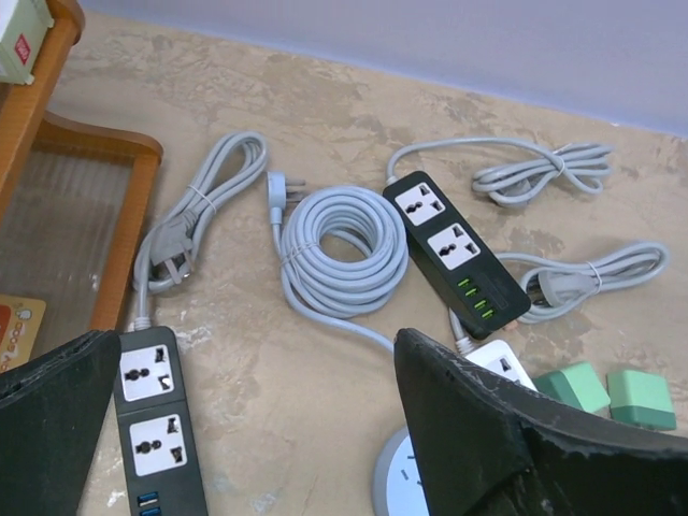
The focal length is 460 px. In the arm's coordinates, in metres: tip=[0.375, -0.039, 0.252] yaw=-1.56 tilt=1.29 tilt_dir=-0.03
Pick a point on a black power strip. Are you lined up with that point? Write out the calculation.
Black power strip: at (166, 491)
Spot straight below the gripper: (225, 425)
Gap right in the picture ≈ -0.039 m
Gap up in the picture ≈ -0.047 m
Picture right, in the arm's axes = (cos(yaw), sin(yaw)) = (cos(-1.56), sin(-1.56)) = (0.011, -1.000)
Picture up, in the arm's axes = (-sin(yaw), cos(yaw)) = (1.000, 0.011)
Move = gap right * picture right + gap up * picture up = -0.039 * (0.011, -1.000) + (-0.047) * (1.000, 0.011) = (-0.047, 0.038) m
Target = tip + move = (0.375, -0.039) + (-0.047, 0.038) = (0.328, -0.001) m
Length of the move = sqrt((-0.047)^2 + 0.038^2) = 0.060 m
Lined up (within 0.02 m)? 0.060 >= 0.02, so no
